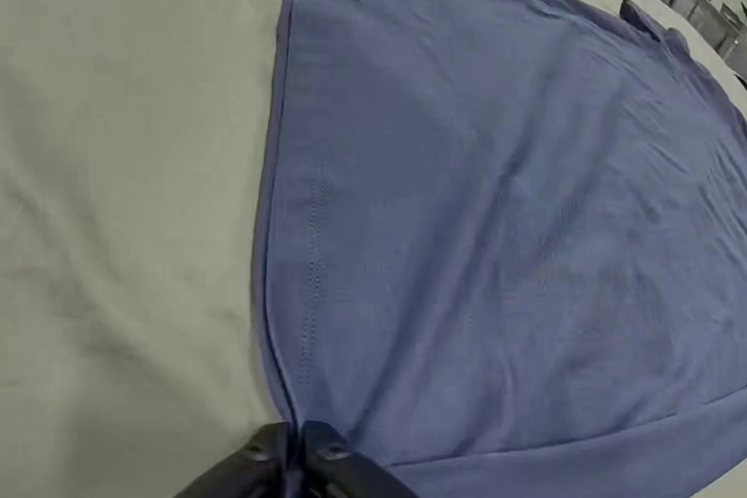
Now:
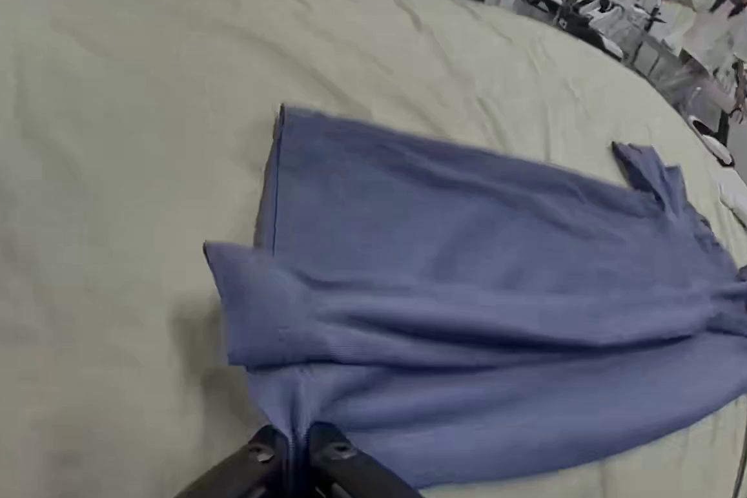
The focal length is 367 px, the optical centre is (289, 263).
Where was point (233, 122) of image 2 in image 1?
[208, 11]
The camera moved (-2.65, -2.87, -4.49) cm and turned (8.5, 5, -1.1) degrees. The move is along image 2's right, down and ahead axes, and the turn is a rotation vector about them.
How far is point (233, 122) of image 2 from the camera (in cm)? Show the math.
In image 1: (208, 11)
Lens distortion: too large to triangulate
Depth by eye ≈ 26.6 cm
